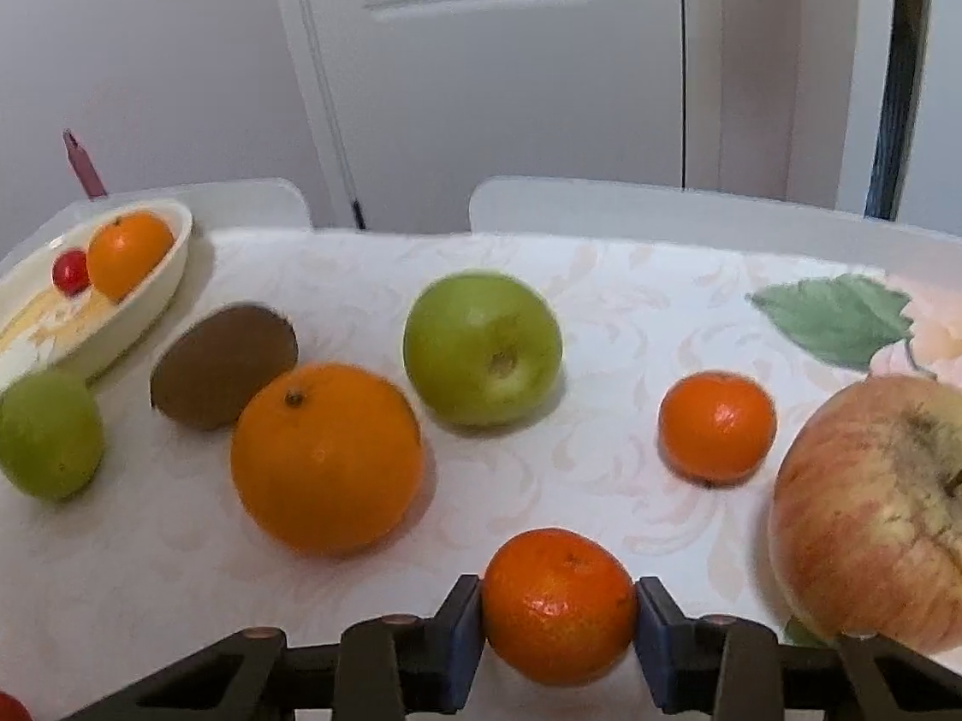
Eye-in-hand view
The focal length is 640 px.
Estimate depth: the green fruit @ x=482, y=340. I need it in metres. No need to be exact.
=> 0.19 m.
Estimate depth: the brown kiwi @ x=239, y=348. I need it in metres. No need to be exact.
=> 0.22 m.
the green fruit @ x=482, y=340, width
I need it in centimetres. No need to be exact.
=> 5 cm.
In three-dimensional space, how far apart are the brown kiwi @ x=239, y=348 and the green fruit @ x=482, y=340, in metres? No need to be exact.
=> 0.10 m.
